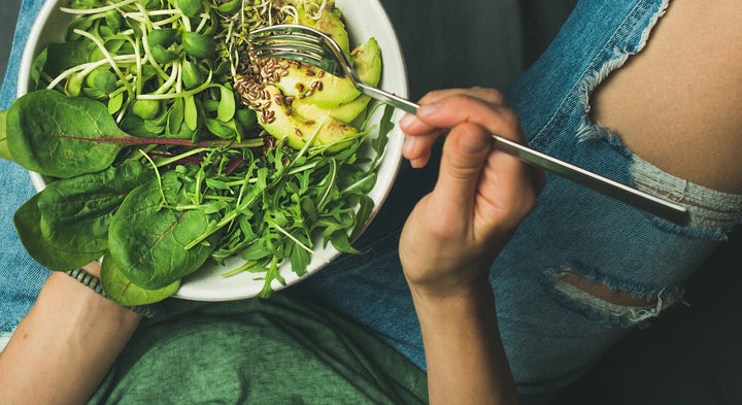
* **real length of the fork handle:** 14.1 centimeters
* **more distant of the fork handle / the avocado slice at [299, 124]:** The avocado slice
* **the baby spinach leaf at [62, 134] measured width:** 4.1 centimeters
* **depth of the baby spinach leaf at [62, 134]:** 40.1 centimeters
